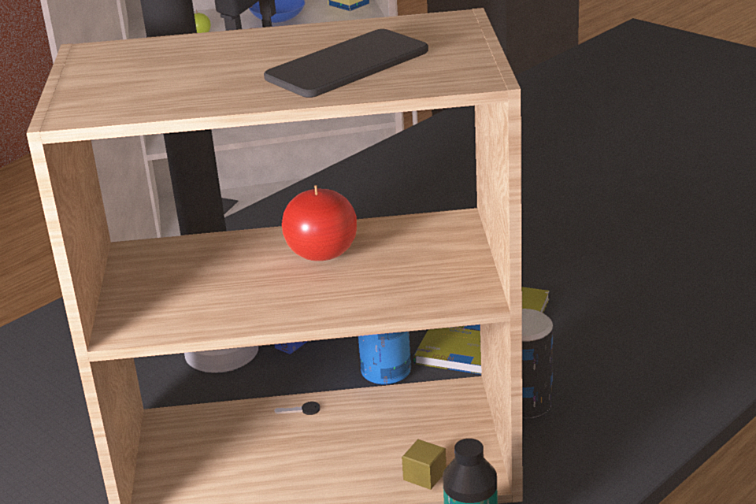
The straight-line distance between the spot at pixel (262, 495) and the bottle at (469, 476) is 0.26 m.
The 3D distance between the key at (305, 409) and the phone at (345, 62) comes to 0.51 m.
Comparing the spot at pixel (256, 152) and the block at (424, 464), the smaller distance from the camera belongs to the block at (424, 464).
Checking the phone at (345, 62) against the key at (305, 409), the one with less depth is the phone.
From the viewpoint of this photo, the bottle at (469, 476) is 1.29 m away.
